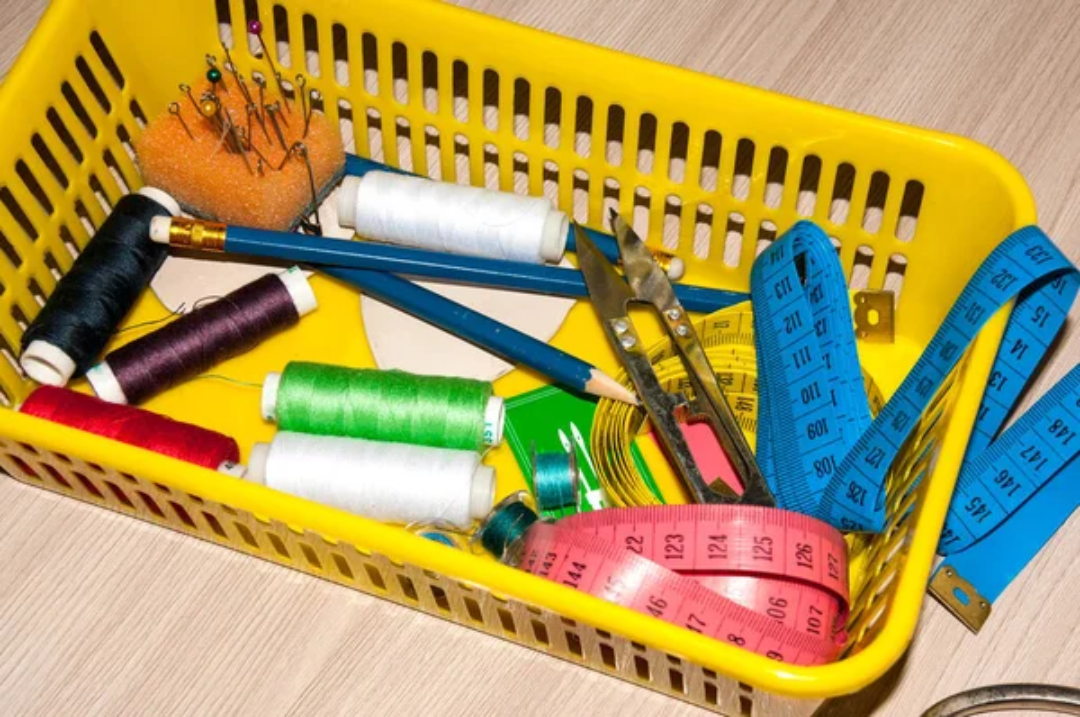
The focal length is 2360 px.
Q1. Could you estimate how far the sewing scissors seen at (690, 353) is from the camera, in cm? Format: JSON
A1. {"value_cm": 62.7}

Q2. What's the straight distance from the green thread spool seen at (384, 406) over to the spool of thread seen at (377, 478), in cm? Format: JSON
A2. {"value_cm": 2.1}

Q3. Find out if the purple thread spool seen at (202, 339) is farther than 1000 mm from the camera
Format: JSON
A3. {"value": false}

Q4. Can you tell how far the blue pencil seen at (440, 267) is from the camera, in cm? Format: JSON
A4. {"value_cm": 65.3}

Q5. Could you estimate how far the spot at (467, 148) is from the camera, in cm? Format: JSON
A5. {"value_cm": 70.4}

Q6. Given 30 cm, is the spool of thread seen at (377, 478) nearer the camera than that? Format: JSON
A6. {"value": false}

